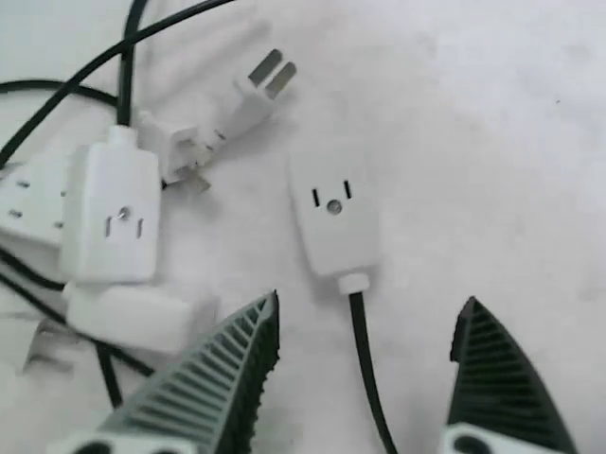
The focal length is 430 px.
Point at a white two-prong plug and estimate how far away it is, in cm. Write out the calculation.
Position in the image: (186, 147)
Endpoints: (152, 151), (283, 88)
Size in pixels = √((283 - 152)² + (151 - 88)²) = 145 px
Real size ≈ 5.7 cm
Distance from the camera = focal length × real size / size in pixels = 430 × 5.7 / 145 = 16.9 cm
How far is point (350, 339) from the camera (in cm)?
16.6
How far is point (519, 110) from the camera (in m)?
0.155
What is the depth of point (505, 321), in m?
0.160
